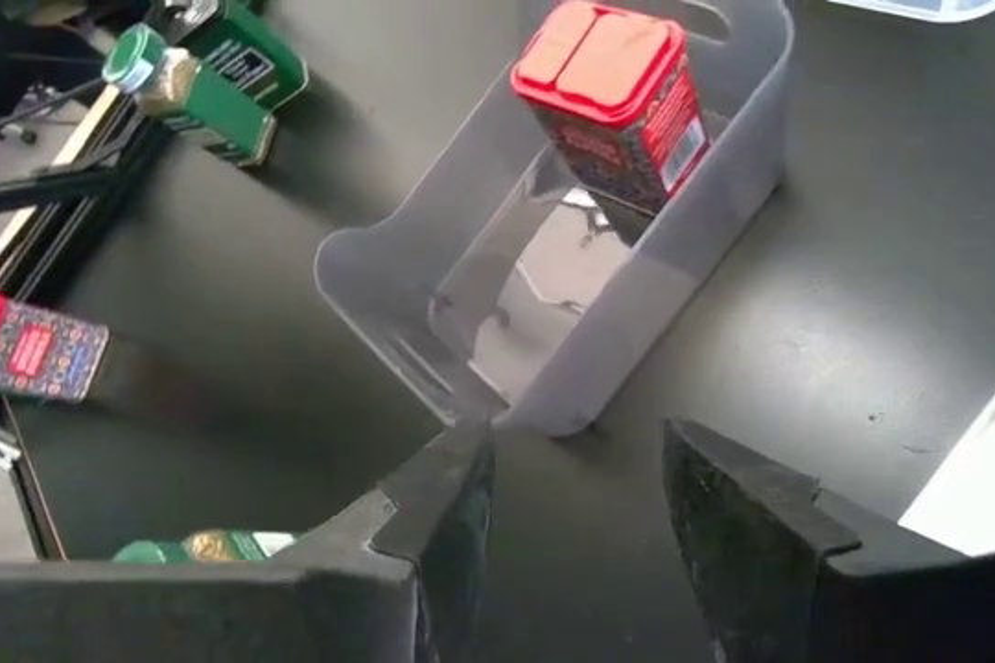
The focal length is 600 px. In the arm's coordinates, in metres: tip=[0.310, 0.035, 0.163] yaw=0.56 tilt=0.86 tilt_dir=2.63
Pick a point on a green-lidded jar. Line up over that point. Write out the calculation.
Green-lidded jar: at (185, 94)
Spot straight below the gripper: (749, 515)
Error right in the picture ≈ -0.326 m
Error up in the picture ≈ 0.291 m
Picture right, in the arm's axes = (cos(yaw), sin(yaw)) = (cos(0.56), sin(0.56)) = (0.847, 0.531)
Picture up, in the arm's axes = (-sin(yaw), cos(yaw)) = (-0.531, 0.847)
Move = error right × picture right + error up × picture up = -0.326 × (0.847, 0.531) + 0.291 × (-0.531, 0.847) = (-0.431, 0.073) m
Target = tip + move = (0.310, 0.035) + (-0.431, 0.073) = (-0.121, 0.108) m
Distance to move = √((-0.431)² + 0.073²) = 0.437 m
Already lined up (within 0.02 m)? 0.437 ≥ 0.02, so no
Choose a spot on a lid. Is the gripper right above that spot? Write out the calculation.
Lid: at (601, 52)
Spot straight below the gripper: (749, 515)
Error right in the picture ≈ -0.016 m
Error up in the picture ≈ 0.167 m
Picture right, in the arm's axes = (cos(yaw), sin(yaw)) = (cos(0.56), sin(0.56)) = (0.847, 0.531)
Picture up, in the arm's axes = (-sin(yaw), cos(yaw)) = (-0.531, 0.847)
Move = error right × picture right + error up × picture up = -0.016 × (0.847, 0.531) + 0.167 × (-0.531, 0.847) = (-0.102, 0.133) m
Target = tip + move = (0.310, 0.035) + (-0.102, 0.133) = (0.208, 0.168) m
Distance to move = √((-0.102)² + 0.133²) = 0.168 m
Lined up (within 0.02 m)? 0.168 ≥ 0.02, so no
